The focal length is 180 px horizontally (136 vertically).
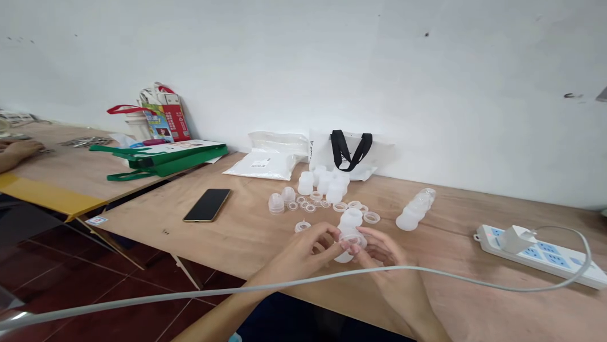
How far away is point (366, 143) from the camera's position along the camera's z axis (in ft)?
1.844

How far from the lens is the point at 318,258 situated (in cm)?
25.6

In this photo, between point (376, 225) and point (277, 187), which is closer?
point (376, 225)

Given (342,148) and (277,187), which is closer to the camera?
(342,148)

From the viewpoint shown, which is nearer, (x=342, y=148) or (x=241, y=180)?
(x=342, y=148)

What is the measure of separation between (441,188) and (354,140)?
486 mm

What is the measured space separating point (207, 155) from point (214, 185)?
0.810 ft

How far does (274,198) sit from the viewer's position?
50.9 centimetres

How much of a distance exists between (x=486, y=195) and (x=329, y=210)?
2.157 feet

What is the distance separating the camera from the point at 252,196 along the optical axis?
0.603m

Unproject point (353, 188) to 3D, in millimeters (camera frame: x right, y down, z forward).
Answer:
(188, 86, 681)

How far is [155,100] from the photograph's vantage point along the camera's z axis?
2.516ft

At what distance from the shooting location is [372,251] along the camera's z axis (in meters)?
0.303

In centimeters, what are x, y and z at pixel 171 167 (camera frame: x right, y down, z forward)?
(-49.6, -1.8, 69.5)

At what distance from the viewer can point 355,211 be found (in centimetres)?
41.5

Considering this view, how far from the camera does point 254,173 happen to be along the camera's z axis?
0.690 metres

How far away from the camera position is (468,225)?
527mm

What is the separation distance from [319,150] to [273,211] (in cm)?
29.7

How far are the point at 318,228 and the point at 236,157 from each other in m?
0.727

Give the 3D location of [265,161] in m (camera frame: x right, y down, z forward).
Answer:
(-0.156, -0.051, 0.742)

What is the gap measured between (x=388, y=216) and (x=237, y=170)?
573 millimetres
